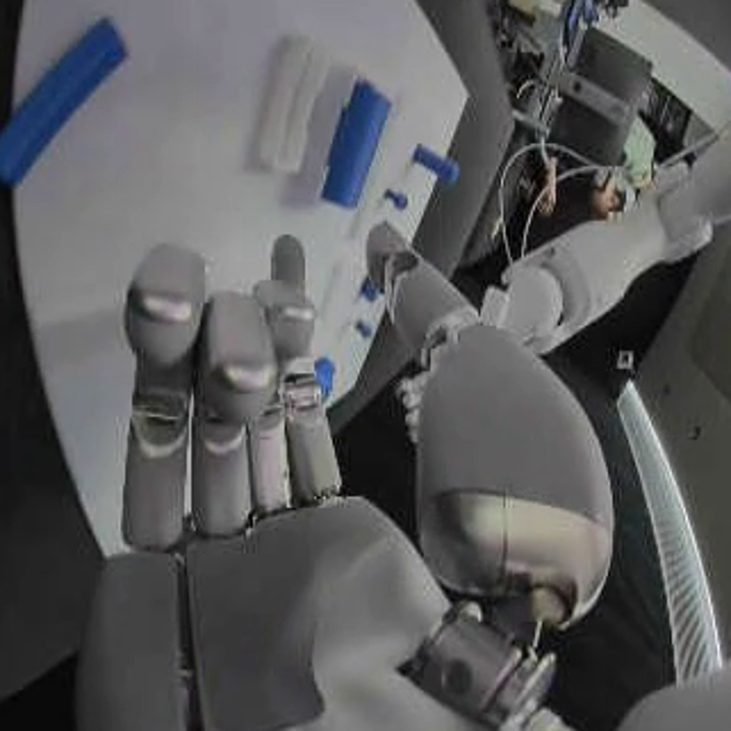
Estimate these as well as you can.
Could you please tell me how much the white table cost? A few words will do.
Can't tell from the photo.
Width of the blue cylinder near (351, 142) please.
2.8 centimetres.
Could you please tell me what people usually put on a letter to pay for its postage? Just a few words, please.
A postage stamp.
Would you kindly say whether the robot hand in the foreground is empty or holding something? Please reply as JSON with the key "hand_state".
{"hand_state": "empty"}
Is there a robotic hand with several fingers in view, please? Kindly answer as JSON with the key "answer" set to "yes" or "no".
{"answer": "yes"}
